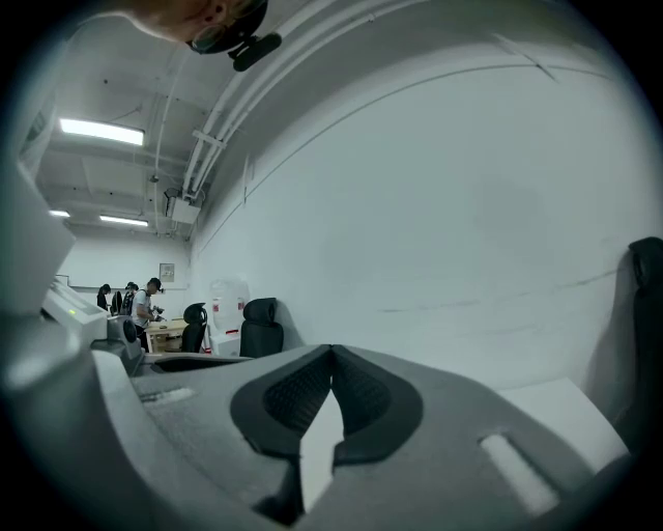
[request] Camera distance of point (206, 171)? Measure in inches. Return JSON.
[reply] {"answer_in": 60.3}
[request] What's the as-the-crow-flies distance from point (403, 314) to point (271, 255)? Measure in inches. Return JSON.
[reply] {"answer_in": 34.3}
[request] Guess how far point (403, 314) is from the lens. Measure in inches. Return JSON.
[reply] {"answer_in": 20.9}
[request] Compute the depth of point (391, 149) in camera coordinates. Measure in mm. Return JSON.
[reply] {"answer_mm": 587}
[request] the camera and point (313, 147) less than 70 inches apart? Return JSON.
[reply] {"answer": true}
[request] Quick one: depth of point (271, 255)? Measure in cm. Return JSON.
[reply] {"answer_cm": 102.9}
